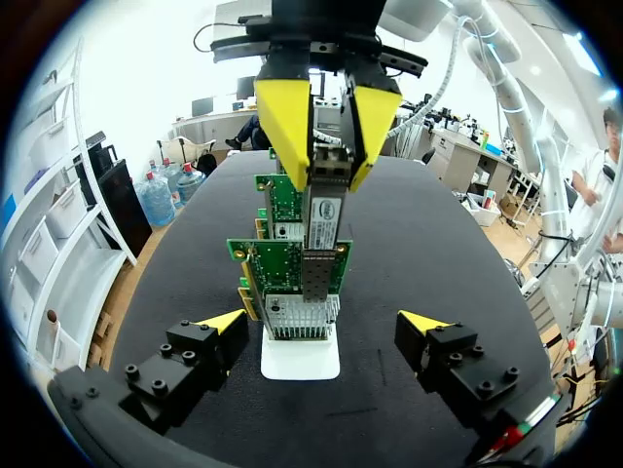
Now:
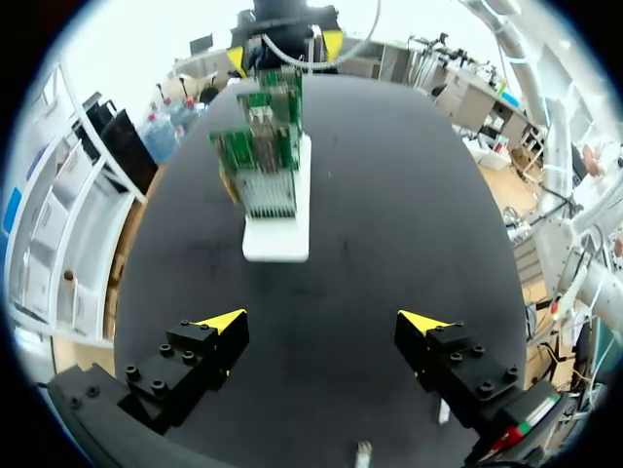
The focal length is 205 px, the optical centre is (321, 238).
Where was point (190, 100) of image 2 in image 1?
[188, 166]
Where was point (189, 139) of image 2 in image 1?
[187, 214]
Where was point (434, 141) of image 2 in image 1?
[445, 218]
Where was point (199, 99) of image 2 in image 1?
[196, 166]
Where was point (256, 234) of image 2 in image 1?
[276, 348]
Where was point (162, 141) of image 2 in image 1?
[158, 204]
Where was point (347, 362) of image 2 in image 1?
[393, 467]
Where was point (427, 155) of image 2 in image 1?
[443, 235]
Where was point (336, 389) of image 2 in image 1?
out of view
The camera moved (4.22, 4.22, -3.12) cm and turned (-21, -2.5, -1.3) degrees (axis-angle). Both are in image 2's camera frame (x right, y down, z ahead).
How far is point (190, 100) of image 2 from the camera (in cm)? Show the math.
Same point in image 1: (188, 166)
Lens distortion: too large to triangulate
Depth ≈ 106.1 cm
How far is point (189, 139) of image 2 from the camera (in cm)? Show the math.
Same point in image 1: (187, 214)
Lens distortion: too large to triangulate
Depth ≈ 35.0 cm
